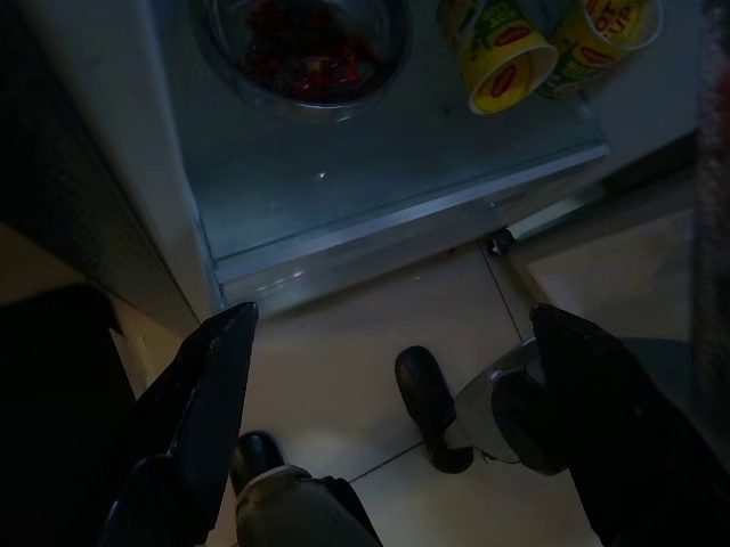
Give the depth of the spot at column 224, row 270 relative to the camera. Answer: Roughly 0.386 metres
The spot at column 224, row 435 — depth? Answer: Roughly 0.087 metres
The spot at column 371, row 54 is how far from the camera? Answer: Roughly 0.406 metres
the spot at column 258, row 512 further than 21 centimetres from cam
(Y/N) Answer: Y
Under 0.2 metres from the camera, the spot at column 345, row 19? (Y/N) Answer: N
